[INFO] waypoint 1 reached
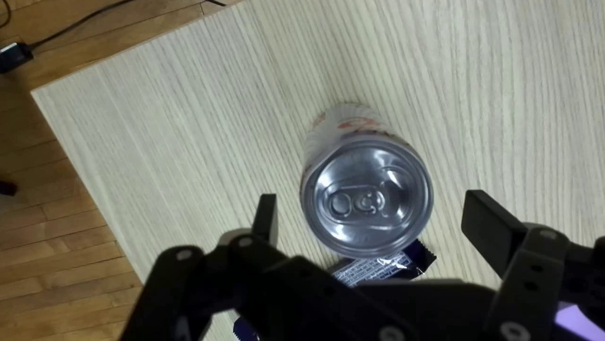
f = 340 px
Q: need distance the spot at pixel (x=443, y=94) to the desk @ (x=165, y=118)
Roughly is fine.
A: 19 centimetres
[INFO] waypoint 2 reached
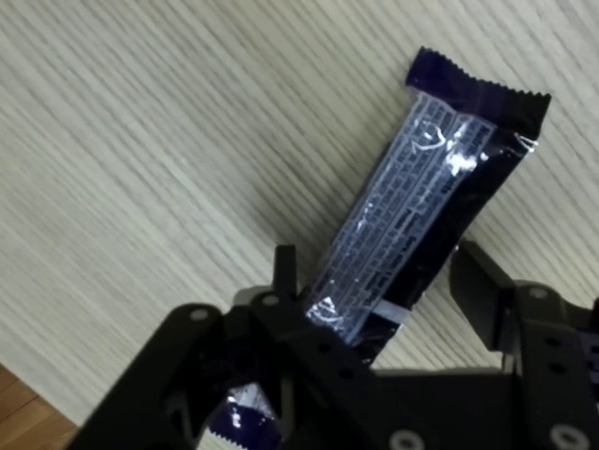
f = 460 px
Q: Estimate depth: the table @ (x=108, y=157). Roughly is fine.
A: 16 centimetres
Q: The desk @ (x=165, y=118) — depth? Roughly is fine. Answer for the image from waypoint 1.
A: 24 centimetres
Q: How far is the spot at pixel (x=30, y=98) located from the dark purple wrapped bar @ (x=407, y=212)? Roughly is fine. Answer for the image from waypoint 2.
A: 13 centimetres
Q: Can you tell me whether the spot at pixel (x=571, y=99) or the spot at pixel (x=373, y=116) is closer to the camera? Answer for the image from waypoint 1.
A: the spot at pixel (x=373, y=116)
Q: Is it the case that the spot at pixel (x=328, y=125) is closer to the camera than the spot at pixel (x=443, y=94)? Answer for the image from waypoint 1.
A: yes
